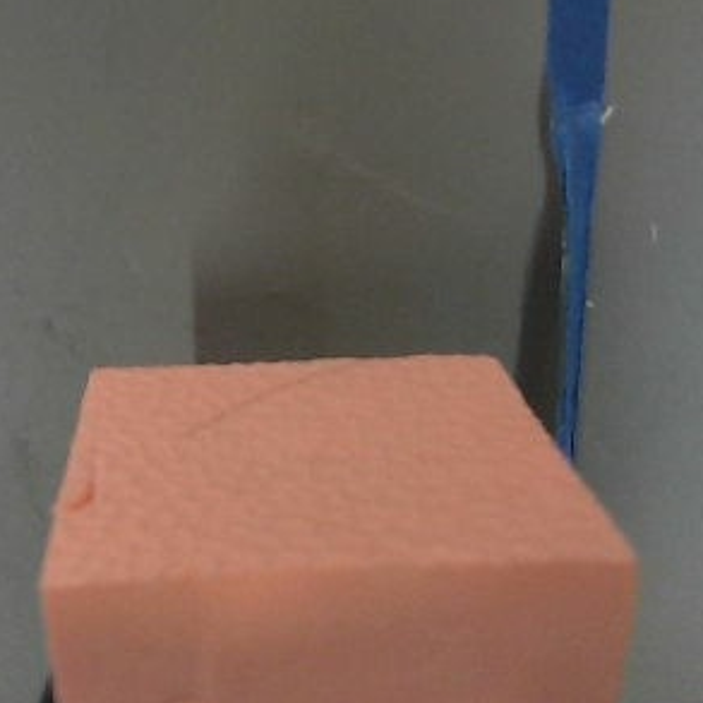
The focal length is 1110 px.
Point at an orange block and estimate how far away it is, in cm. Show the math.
Position in the image: (341, 593)
Endpoints: (46, 610), (632, 610)
Size in pixels = 632 - 46 = 586 px
True size: about 5.6 cm
Depth = focal length * true size / size in pixels = 1110 * 5.6 / 586 = 10.6 cm
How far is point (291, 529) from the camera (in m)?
0.11
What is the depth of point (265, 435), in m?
0.13
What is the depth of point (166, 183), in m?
0.18
